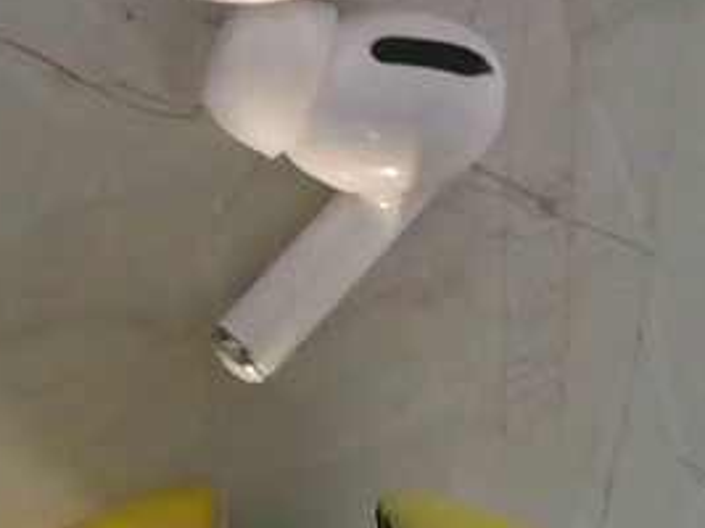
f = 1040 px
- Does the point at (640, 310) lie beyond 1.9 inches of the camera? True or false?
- true
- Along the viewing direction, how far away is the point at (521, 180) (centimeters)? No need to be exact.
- The estimated depth of the point at (521, 180) from the camera is 10 centimeters.
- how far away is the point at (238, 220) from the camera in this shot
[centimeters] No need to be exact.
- The depth of the point at (238, 220) is 9 centimeters.
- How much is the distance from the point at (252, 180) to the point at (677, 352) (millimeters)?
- The actual distance between the point at (252, 180) and the point at (677, 352) is close to 51 millimeters.
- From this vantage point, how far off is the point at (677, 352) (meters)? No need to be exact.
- The distance from the camera to the point at (677, 352) is 0.11 meters.
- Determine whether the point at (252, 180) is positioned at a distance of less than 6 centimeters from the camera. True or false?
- false
